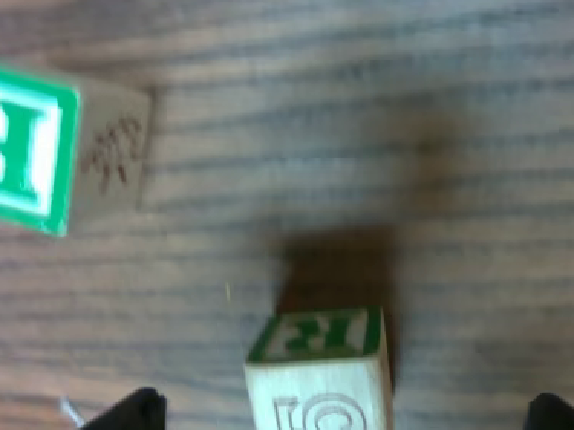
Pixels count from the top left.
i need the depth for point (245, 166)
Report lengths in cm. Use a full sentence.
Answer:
The depth of point (245, 166) is 12.8cm.
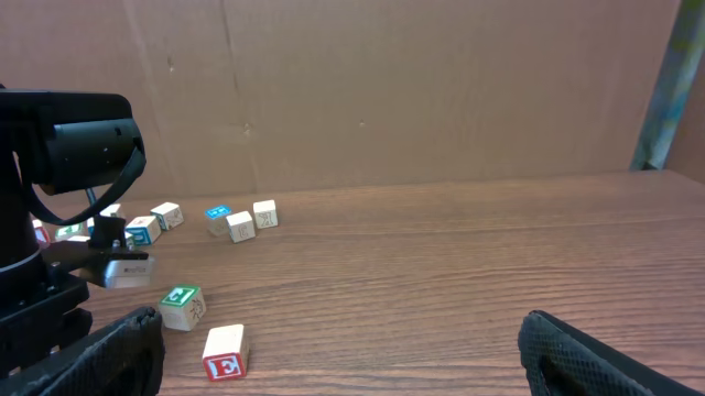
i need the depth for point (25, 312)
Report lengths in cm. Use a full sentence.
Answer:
The depth of point (25, 312) is 21.5cm.
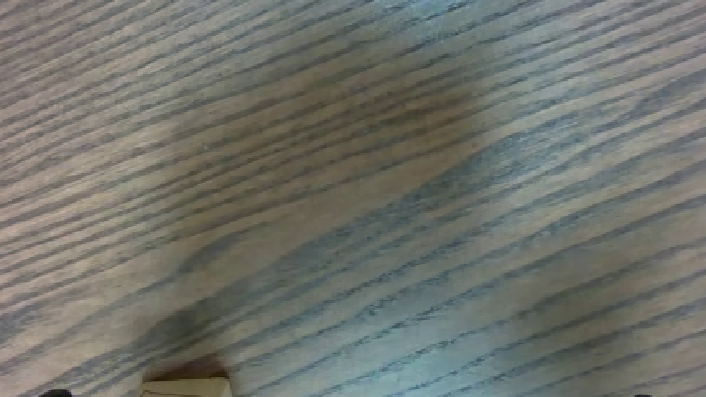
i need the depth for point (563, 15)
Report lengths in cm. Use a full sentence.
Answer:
The depth of point (563, 15) is 13.4cm.
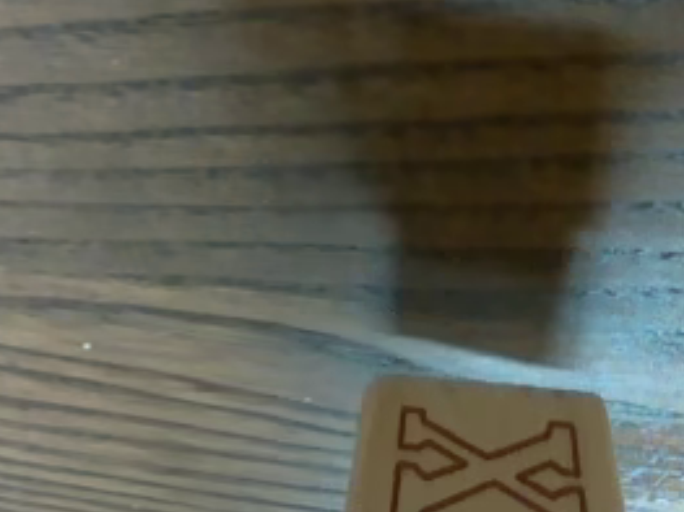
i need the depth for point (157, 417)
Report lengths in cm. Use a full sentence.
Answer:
The depth of point (157, 417) is 15.2cm.
